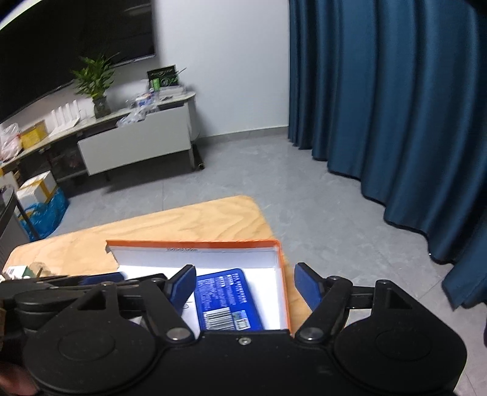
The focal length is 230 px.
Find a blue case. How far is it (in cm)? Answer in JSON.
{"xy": [227, 300], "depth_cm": 21.1}
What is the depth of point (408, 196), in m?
0.761
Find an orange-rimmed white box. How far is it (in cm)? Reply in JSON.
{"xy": [195, 244], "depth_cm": 25.9}
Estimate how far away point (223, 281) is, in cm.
22.9
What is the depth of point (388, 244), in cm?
79.4
